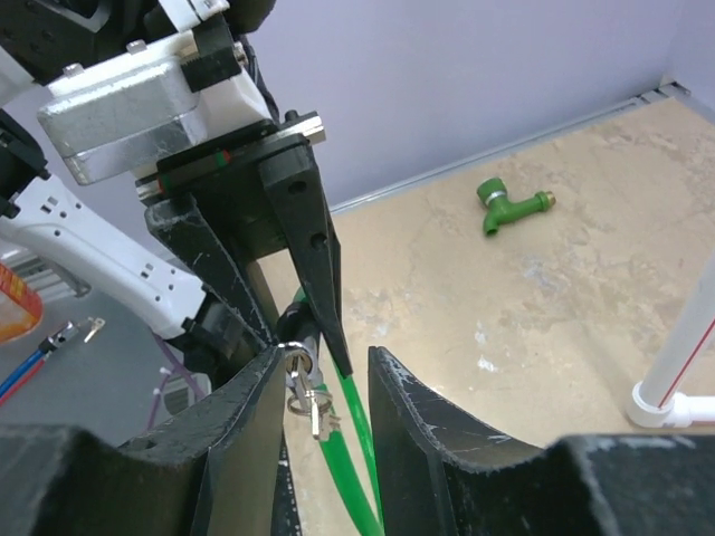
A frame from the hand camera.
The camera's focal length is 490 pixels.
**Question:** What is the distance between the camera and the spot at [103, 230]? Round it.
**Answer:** 46 centimetres

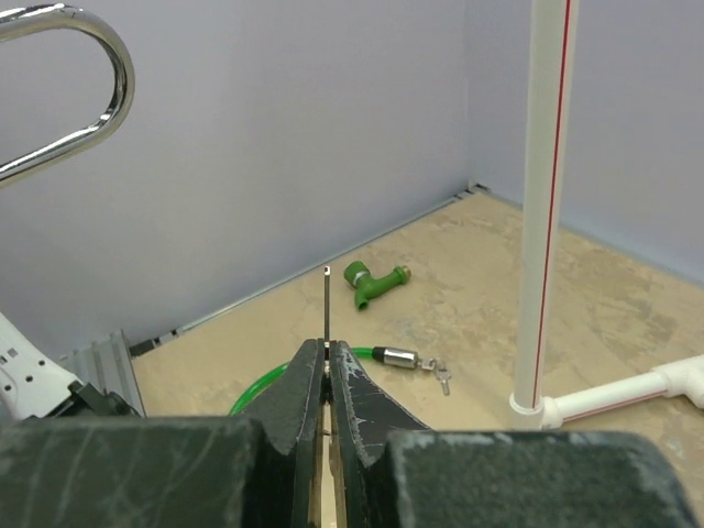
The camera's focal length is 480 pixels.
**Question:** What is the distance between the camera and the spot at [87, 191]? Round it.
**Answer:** 66 centimetres

